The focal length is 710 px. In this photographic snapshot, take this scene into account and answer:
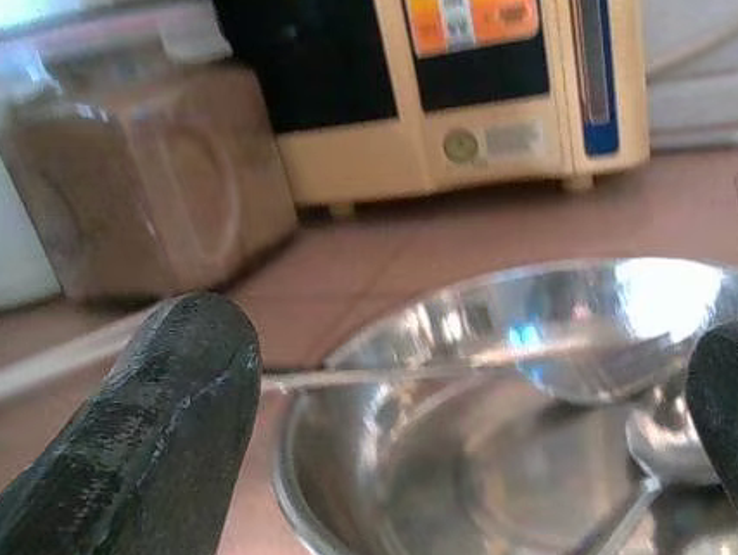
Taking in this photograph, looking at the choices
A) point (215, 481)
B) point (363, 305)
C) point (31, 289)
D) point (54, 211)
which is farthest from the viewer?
point (31, 289)

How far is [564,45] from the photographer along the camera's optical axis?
35.8cm

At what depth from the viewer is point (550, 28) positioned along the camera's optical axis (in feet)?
1.171

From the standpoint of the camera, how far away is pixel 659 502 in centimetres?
17.1

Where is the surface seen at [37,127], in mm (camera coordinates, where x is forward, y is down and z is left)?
(359, -73, 161)

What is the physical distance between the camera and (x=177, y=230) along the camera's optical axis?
0.363 m

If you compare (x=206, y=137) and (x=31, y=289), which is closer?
(x=206, y=137)

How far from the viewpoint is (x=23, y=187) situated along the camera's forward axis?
0.382m

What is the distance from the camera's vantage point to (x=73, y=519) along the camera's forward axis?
2.45 inches

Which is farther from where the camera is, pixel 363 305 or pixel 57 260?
pixel 57 260

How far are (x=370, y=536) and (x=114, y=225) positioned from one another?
24.5cm

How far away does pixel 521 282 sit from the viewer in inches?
9.81

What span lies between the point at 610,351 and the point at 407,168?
0.701 ft

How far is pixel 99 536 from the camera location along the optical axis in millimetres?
62

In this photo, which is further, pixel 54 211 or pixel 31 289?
pixel 31 289

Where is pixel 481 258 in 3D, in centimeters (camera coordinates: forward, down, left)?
(35.8, -1.0, -5.8)

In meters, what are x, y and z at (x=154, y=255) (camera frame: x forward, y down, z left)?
(0.367, -0.011, 0.108)

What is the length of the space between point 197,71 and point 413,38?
114 millimetres

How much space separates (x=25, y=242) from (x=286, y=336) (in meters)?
0.197

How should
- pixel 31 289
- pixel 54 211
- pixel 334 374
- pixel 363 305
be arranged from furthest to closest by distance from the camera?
1. pixel 31 289
2. pixel 54 211
3. pixel 363 305
4. pixel 334 374

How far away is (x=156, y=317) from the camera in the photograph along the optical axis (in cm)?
9.7

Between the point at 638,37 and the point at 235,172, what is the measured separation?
0.738ft
